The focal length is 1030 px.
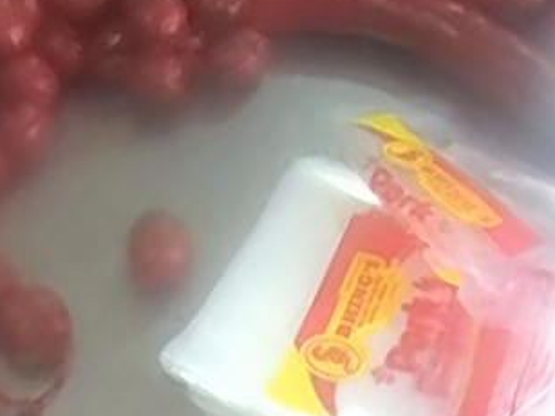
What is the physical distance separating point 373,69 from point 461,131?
82mm

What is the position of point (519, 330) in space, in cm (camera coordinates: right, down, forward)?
(11.8, 6.0, 49.6)

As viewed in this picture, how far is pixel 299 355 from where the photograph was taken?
1.629ft

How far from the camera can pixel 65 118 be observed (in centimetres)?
63.6

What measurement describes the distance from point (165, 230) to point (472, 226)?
0.511 feet

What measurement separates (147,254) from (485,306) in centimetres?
17.1

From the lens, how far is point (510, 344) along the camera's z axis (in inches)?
19.32

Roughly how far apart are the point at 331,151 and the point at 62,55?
17.7 cm

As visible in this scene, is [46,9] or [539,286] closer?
[539,286]

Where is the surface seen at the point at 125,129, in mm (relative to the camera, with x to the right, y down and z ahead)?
(-90, -47, 632)

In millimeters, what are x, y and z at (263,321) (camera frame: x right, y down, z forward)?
(-7, 55, 506)

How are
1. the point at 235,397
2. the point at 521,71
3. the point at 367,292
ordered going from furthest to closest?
the point at 521,71 → the point at 367,292 → the point at 235,397

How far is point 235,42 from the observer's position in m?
0.615

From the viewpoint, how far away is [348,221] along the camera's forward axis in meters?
0.547

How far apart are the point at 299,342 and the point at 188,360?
55mm

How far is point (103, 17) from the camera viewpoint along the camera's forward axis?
619mm

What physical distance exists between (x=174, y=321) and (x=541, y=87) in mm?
255

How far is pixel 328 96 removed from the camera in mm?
617

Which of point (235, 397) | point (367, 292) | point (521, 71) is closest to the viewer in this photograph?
point (235, 397)

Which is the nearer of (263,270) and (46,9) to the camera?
(263,270)

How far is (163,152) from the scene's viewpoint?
622 millimetres

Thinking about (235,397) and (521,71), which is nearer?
(235,397)

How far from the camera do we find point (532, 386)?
0.477 metres
